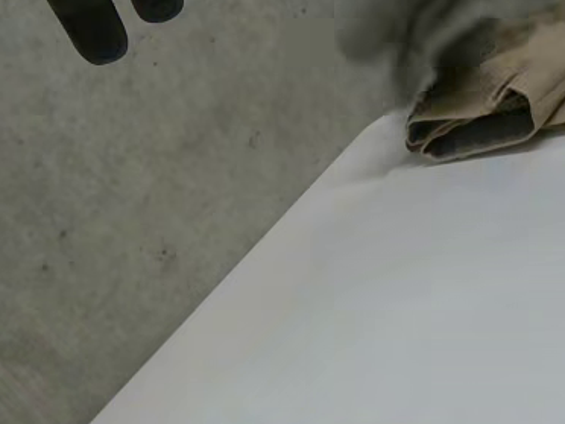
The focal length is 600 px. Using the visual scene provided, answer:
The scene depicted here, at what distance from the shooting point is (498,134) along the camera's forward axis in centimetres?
56.9

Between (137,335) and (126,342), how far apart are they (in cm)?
1.4

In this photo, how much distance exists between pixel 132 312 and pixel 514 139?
453mm

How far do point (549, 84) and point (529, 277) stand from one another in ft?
0.70

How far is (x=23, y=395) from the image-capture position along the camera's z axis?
61.4 centimetres

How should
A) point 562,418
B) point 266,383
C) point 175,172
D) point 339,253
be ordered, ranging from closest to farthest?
point 562,418, point 266,383, point 339,253, point 175,172

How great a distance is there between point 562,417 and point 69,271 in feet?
1.71

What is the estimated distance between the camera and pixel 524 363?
0.33m

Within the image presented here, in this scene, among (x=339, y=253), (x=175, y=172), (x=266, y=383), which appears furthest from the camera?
(x=175, y=172)

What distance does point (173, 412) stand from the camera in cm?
54.5

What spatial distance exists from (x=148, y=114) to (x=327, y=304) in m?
0.35

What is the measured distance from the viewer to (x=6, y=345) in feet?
2.01

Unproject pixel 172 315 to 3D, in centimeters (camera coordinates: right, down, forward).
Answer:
(-12.8, 12.2, 72.2)

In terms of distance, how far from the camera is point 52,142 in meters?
0.66

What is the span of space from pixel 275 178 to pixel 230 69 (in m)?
0.16

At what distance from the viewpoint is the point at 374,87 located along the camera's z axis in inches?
39.82

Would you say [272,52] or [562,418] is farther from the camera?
[272,52]

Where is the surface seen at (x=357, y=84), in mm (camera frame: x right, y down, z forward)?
(127, -214, 985)

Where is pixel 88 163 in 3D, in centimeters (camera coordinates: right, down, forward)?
(-21.5, -5.5, 68.6)

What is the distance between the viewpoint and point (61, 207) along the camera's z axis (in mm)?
662

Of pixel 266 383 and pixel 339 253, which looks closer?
pixel 266 383

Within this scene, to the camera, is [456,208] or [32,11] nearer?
[456,208]

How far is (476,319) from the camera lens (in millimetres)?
391
